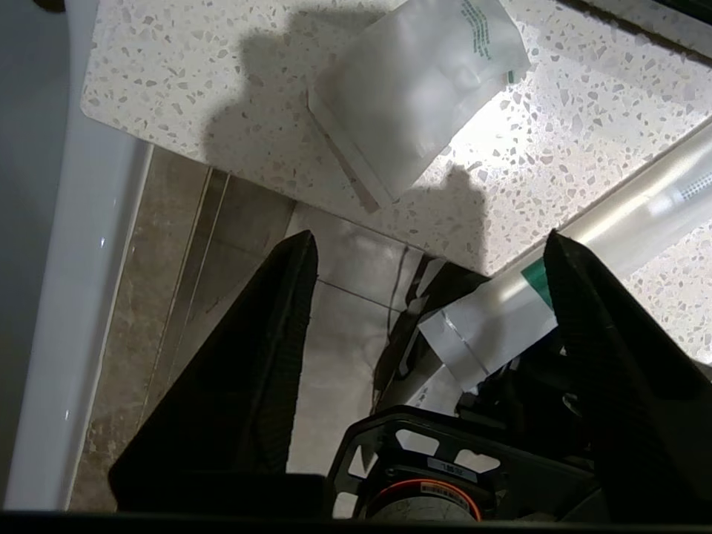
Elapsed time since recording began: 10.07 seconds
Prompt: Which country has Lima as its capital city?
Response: Lima is the capital city of Peru.

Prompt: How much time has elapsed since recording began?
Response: The elapsed time since recording began is 10.07 seconds.

Prompt: Which object has the greater depth, the spot at pixel <467, 437> or the spot at pixel <645, 140>?
Response: the spot at pixel <467, 437>

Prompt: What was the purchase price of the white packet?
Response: The photo cannot tell.

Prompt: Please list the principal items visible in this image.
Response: The image shows a speckled countertop, a white packet with green print, a long translucent package, two black gripper fingers, a tiled floor, and a smooth white edge on the left.

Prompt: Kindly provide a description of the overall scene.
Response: The view looks down past two black gripper fingers toward a pale speckled countertop on which a white packet with green print rests. A long translucent package extends past the edge of the counter on the right. Below are a tiled floor and some dark equipment, and a smooth white surface runs along the left side.

